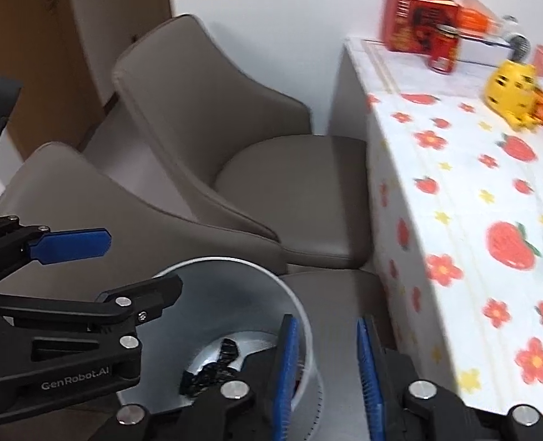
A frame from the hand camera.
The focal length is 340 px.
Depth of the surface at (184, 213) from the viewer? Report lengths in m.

Around 1.532 m

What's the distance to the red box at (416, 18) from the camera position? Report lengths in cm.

Around 68.5 cm

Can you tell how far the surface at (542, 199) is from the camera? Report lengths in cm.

Around 40.4 cm

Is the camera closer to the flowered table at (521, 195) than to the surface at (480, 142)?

Yes

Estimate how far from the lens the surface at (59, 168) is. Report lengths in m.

Around 0.391 m

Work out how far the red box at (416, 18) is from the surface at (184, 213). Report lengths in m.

Around 1.217 m

